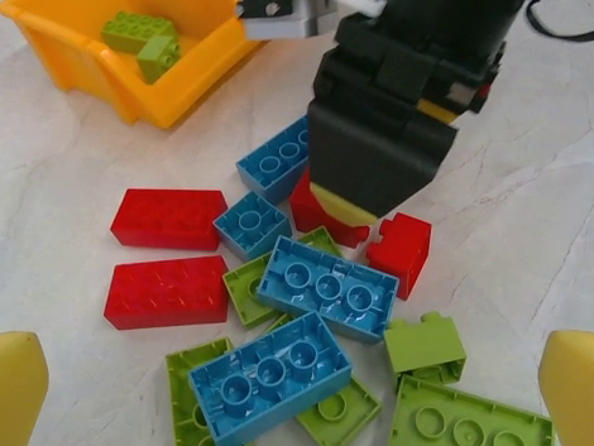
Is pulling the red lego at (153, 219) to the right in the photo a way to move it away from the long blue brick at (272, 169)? no
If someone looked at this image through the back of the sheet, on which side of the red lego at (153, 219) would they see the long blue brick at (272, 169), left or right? left
